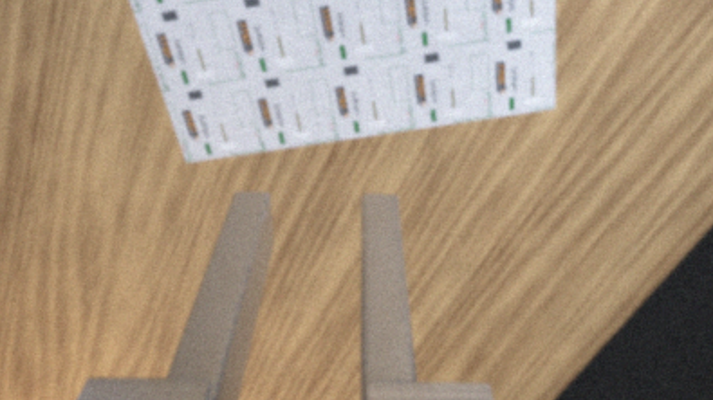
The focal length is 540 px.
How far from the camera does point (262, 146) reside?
0.436 meters

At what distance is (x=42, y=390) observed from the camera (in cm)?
58.7

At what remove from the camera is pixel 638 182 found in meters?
0.448

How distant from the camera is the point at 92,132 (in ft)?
1.416

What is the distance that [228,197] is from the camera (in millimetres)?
461

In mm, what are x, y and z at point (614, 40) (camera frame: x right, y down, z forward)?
(188, -117, 387)

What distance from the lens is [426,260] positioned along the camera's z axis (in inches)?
19.39

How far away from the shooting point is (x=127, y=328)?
540 mm

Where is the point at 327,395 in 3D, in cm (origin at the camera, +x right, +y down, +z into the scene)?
(-3.0, 20.5, 58.5)

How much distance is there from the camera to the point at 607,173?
0.444 metres

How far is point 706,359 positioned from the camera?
69.83 inches
